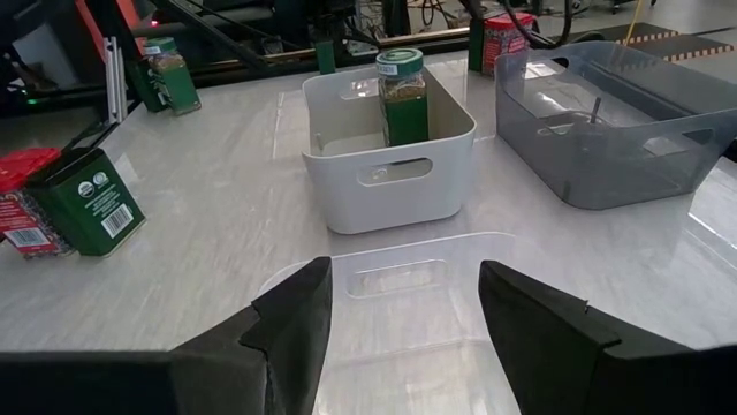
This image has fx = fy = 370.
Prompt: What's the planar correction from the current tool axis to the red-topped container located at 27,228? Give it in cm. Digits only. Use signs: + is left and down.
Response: +31.3, +7.4

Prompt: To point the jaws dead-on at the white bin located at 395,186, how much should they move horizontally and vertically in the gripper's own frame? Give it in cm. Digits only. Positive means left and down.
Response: -1.0, +3.2

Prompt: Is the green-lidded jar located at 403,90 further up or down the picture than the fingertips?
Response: Up

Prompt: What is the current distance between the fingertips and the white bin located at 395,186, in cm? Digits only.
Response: 19.2

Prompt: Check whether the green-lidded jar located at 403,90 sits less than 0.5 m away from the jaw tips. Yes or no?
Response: Yes

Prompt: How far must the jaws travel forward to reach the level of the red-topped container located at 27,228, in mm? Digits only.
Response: 200

